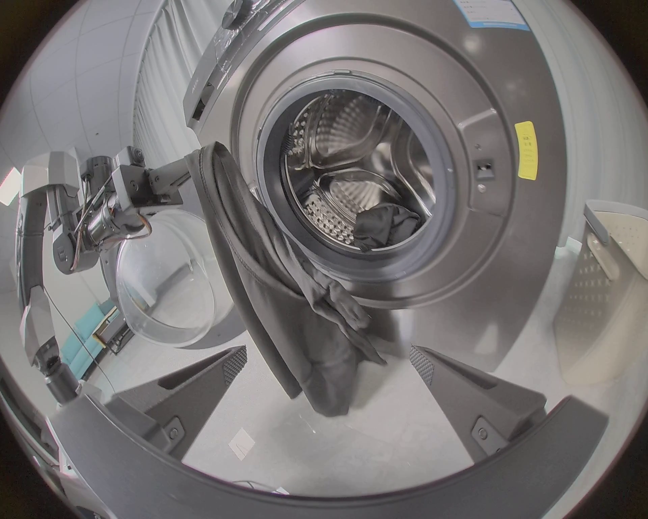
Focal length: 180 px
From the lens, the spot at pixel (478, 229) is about 17 cm away.
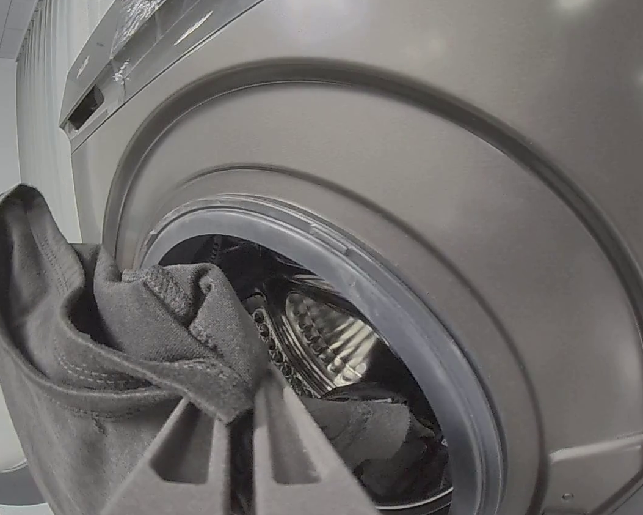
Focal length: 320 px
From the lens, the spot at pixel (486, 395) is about 13 cm away.
